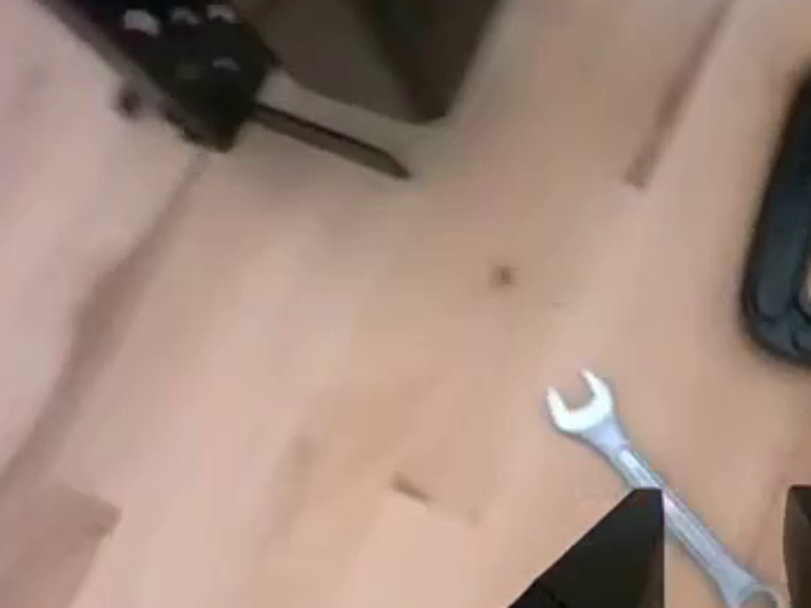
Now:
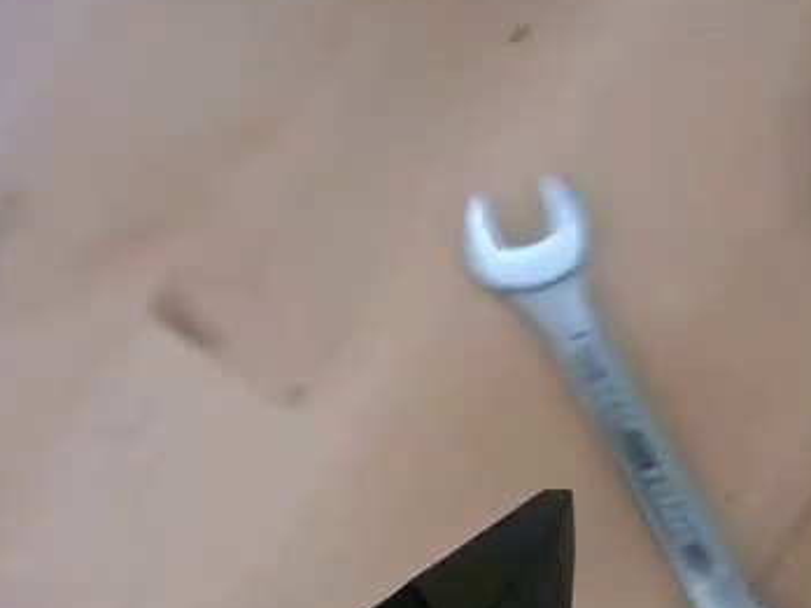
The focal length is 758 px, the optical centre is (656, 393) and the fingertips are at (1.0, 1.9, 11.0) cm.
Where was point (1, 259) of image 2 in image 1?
[305, 475]
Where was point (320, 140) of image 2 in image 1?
[463, 377]
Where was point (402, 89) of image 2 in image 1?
[500, 343]
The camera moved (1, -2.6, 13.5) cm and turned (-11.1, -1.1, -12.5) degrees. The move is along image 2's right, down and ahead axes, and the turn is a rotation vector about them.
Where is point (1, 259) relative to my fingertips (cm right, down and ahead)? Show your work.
Same point in image 1: (305, 475)
Lens distortion: small
Without the rotation = (305, 475) rotated by (11.1, 1.1, 12.5) degrees = (326, 252)
Disparity in x = 326 - 1 = 325 px
Pixels from centre = 326 - 656 = -330 px
Depth = (focal length * move right - pixels from centre * move ahead) / disparity = (758 * 1 - (-330) * 13.5) / 325 = (758 - (-4455)) / 325 = 5213 / 325 = 16.0 cm
Right of the camera ≈ -14.0 cm
Down from the camera ≈ -2.9 cm
From the fingertips = (right, down, depth) - fingertips = (-14.0, -2.9, 16.0) - (1.0, 1.9, 11.0) = (-15.0, -4.8, 5.0) cm
Is that point where the fingertips would close? no
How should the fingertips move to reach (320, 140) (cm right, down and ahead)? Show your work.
Same point in image 1: (463, 377)
Lens distortion: small
Without the rotation = (463, 377) rotated by (11.1, 1.1, 12.5) degrees = (498, 188)
Disparity in x = 498 - 320 = 178 px
Pixels from centre = 498 - 656 = -158 px
Depth = (focal length * move right - pixels from centre * move ahead) / disparity = (758 * 1 - (-158) * 13.5) / 178 = (758 - (-2133)) / 178 = 2891 / 178 = 16.2 cm
Right of the camera = (x - centre x) * depth / focal length = (320 - 656) * 16.2 / 758 = -7.2 cm
Down from the camera = (y - centre y) * depth / focal length = (140 - 393) * 16.2 / 758 = -5.4 cm
From the fingertips = (right, down, depth) - fingertips = (-7.2, -5.4, 16.2) - (1.0, 1.9, 11.0) = (-8.2, -7.3, 5.2) cm
Is that point where the fingertips would close? no
